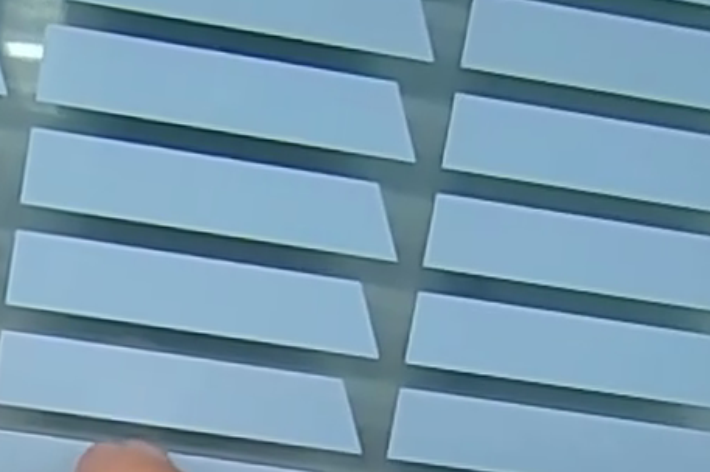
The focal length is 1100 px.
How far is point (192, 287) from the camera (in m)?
0.125
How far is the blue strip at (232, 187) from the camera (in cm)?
12.6
